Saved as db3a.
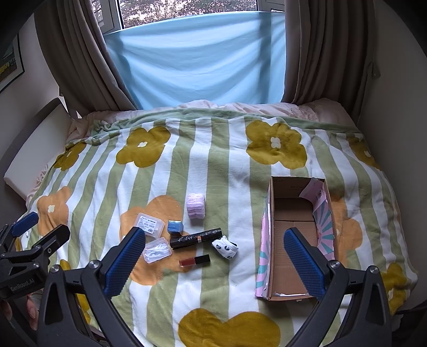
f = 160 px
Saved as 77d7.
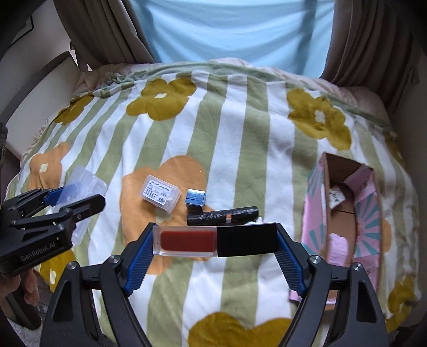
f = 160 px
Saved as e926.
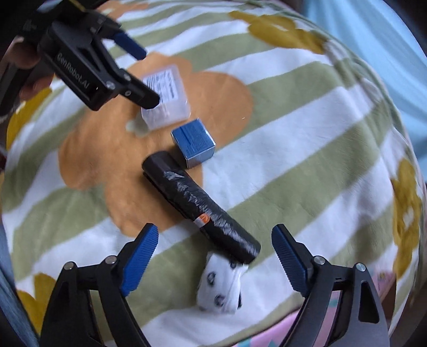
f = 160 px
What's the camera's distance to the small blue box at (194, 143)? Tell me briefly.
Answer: The depth is 159 millimeters.
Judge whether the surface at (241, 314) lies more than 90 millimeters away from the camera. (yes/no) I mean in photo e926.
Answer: yes
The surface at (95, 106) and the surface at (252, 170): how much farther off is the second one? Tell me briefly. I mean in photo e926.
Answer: 116 millimeters behind.
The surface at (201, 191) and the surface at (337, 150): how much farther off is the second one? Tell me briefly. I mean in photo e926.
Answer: Around 24 millimeters deeper.
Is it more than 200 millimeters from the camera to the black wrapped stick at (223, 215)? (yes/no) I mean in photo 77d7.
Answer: yes
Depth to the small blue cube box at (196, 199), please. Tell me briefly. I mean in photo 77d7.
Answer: Roughly 338 millimeters from the viewpoint.
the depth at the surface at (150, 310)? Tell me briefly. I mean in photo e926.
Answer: The surface at (150, 310) sits about 142 millimeters away.
